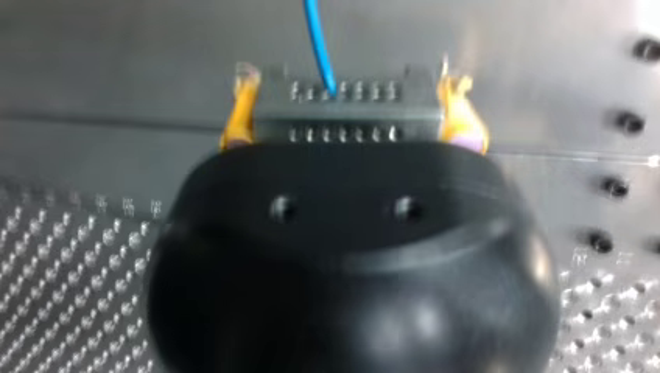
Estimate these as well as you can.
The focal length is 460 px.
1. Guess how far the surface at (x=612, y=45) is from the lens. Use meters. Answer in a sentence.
From the lens, the surface at (x=612, y=45) is about 0.193 m away.
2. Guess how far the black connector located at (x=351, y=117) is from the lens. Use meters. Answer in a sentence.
From the lens, the black connector located at (x=351, y=117) is about 0.105 m away.
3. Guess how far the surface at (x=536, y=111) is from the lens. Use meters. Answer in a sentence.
From the lens, the surface at (x=536, y=111) is about 0.209 m away.
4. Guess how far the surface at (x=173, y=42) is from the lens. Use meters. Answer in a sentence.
From the lens, the surface at (x=173, y=42) is about 0.242 m away.
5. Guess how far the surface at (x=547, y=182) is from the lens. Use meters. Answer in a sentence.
From the lens, the surface at (x=547, y=182) is about 0.217 m away.
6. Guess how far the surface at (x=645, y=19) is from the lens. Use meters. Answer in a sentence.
From the lens, the surface at (x=645, y=19) is about 0.187 m away.
